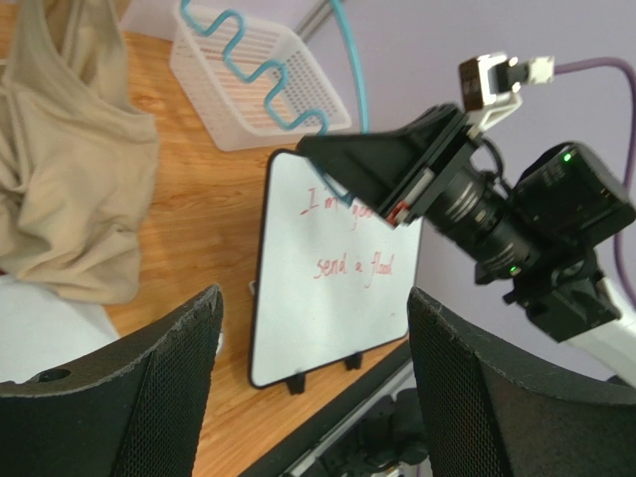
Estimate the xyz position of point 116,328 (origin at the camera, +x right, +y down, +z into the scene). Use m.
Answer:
(-0.230, 0.102, 0.485)

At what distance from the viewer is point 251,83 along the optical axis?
916 millimetres

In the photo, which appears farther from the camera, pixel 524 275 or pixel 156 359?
pixel 524 275

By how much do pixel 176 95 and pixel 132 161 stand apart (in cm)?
26.1

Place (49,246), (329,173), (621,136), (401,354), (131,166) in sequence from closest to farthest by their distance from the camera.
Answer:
(329,173) < (49,246) < (131,166) < (621,136) < (401,354)

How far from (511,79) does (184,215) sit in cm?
47.1

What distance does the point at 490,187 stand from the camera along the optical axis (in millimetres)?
342

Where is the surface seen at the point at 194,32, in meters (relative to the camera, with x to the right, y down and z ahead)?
(-0.210, -0.349, 0.728)

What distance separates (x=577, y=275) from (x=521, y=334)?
509 mm

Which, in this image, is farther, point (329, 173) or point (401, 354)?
point (401, 354)

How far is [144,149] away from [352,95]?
52.6cm

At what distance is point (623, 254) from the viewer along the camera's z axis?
2.235 feet

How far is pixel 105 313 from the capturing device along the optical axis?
47.8 cm

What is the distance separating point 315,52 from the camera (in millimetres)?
966

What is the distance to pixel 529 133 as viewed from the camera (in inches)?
28.87

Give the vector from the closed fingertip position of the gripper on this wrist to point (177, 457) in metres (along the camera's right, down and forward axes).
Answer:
(-0.032, 0.032, -0.048)

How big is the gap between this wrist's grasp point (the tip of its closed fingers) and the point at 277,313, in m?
0.401

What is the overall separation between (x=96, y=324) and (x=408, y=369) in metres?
0.575

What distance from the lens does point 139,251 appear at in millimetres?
532

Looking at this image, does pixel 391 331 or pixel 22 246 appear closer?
pixel 22 246

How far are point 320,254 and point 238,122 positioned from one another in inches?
9.75

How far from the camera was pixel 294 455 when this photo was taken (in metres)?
0.567

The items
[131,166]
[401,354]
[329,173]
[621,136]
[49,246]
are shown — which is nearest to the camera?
[329,173]

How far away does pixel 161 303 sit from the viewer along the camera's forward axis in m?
0.539

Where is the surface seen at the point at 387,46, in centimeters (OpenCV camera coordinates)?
(14.0, -38.4, 86.2)

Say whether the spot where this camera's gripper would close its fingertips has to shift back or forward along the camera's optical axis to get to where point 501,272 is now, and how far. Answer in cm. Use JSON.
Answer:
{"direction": "forward", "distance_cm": 20.6}

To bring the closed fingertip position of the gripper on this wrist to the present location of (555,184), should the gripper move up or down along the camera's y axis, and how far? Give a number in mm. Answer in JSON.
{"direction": "up", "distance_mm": 59}
